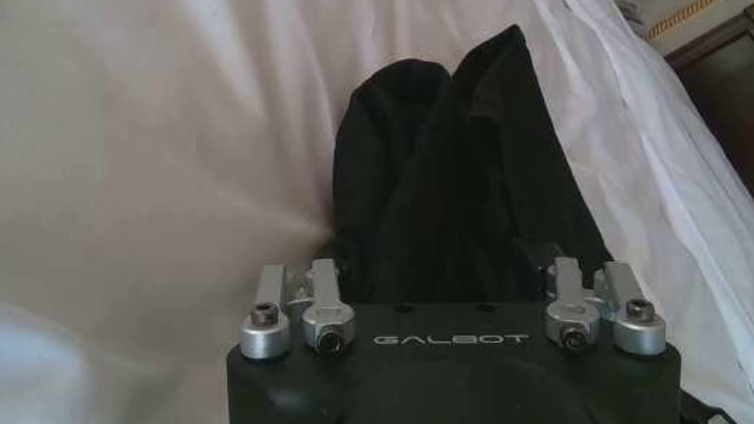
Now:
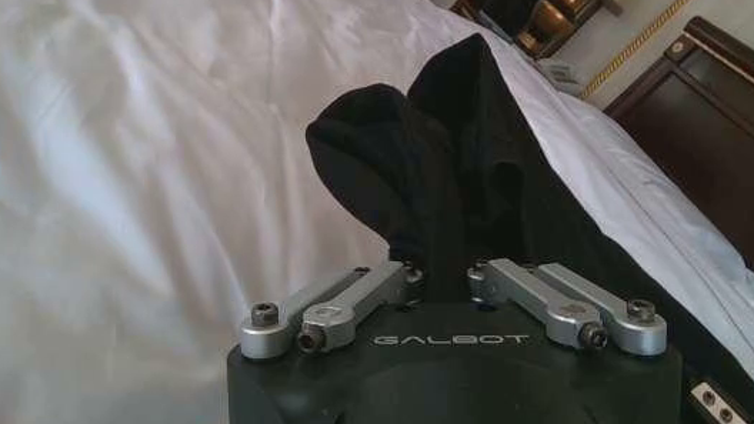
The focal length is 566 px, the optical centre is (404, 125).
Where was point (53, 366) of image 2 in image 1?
[120, 155]
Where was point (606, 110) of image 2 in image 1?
[667, 57]
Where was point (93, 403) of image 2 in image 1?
[167, 216]
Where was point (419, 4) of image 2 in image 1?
out of view
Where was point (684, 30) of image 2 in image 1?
out of view
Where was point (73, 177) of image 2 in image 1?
out of view
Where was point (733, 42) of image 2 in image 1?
out of view
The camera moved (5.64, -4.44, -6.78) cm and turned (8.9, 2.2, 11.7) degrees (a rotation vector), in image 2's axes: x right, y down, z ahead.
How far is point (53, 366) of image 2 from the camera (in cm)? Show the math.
Match in image 1: (120, 155)
Lens distortion: small
Corrected for the turn = (120, 155) rotated by (-8.9, -2.2, -11.7) degrees = (105, 308)
Shift in y = 308 − 366 = -58 px
Pixels from centre = 308 − 125 = 183 px
Depth = (focal length × move down − pixels from centre × move ahead) / shift = (566 × (-4.44) − 183 × (-6.78)) / (-58) = (-2513.04 − (-1240.74)) / (-58) = -1272.3 / (-58) = 21.9 cm
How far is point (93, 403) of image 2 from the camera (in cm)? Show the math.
Match in image 1: (167, 216)
Lens distortion: small
Corrected for the turn = (167, 216) rotated by (-8.9, -2.2, -11.7) degrees = (164, 363)
Shift in x = 164 − 93 = 71 px
Pixels from centre = 164 − 404 = -240 px
Depth = (focal length × move right − pixels from centre × move ahead) / shift = (566 × 5.64 − (-240) × (-6.78)) / 71 = (3192.24 − 1627.2) / 71 = 1565.04 / 71 = 22.0 cm
